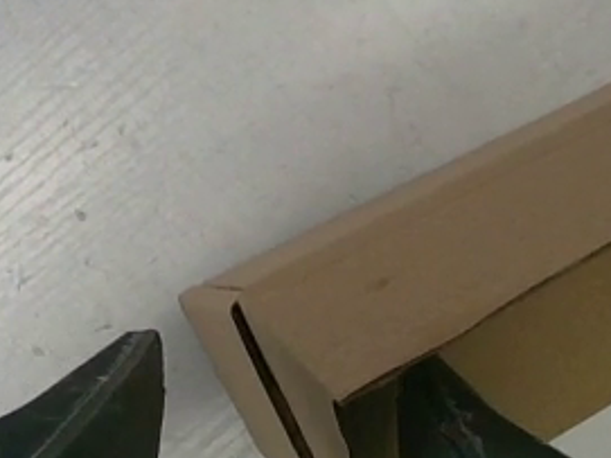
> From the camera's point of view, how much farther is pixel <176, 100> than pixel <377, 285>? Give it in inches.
3.8 inches
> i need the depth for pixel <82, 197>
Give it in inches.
9.7 inches
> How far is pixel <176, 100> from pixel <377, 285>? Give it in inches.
4.7 inches
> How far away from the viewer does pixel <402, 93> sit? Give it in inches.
10.4 inches
